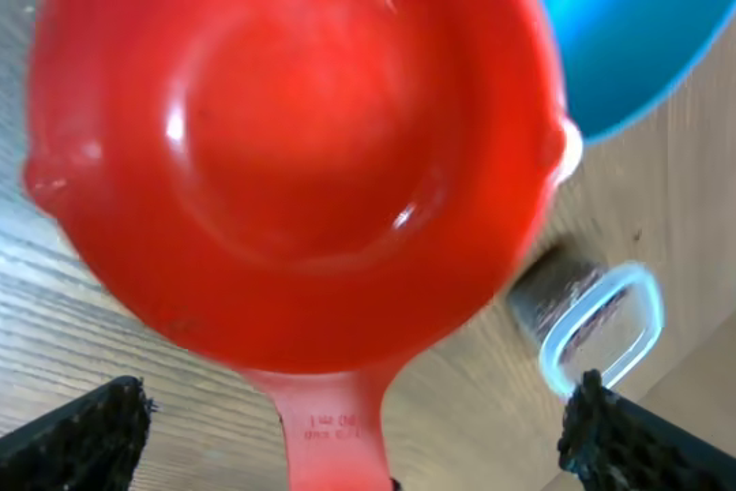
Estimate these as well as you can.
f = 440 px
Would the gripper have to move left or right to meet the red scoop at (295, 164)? left
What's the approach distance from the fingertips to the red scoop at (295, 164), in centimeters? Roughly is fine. 13 cm
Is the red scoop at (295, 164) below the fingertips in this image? no
